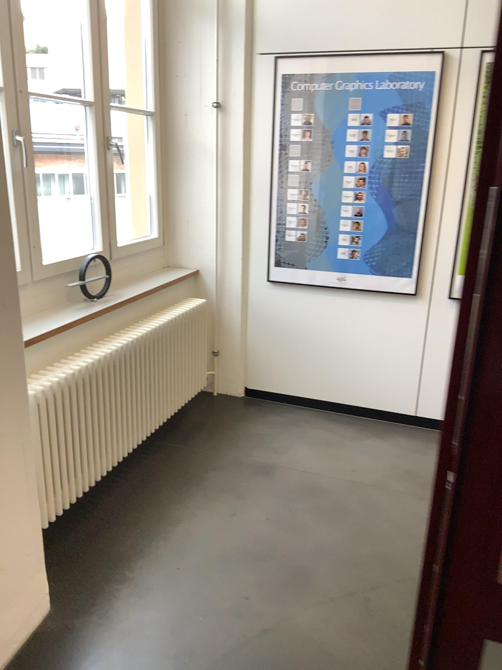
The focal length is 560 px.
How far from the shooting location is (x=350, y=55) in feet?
9.97

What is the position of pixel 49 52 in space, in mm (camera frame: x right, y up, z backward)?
(-1327, 1822, -3697)

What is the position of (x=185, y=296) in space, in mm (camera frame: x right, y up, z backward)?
(-396, 196, -3432)

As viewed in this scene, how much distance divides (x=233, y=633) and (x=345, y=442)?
1546 millimetres

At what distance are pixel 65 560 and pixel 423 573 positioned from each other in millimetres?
1892

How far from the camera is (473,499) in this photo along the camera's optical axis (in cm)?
68

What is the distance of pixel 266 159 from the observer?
11.0ft

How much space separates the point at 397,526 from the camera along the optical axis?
2.53 metres

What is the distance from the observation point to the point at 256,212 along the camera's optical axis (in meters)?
3.47

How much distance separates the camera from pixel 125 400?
109 inches

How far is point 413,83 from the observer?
117 inches

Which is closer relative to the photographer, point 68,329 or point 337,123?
point 68,329

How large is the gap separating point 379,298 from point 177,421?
4.72 feet

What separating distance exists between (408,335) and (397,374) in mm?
266

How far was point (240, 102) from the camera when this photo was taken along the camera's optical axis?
331cm

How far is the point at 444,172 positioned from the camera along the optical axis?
3041 millimetres

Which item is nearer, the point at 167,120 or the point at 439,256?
the point at 439,256

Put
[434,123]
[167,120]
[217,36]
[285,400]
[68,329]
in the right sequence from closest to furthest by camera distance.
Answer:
[68,329] < [434,123] < [217,36] < [167,120] < [285,400]

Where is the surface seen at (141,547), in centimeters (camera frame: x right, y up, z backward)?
(-46, -93, -236)

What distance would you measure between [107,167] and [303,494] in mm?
1972

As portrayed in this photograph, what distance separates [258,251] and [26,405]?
206 centimetres

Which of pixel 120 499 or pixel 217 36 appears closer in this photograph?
pixel 120 499

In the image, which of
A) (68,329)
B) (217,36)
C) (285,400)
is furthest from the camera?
(285,400)
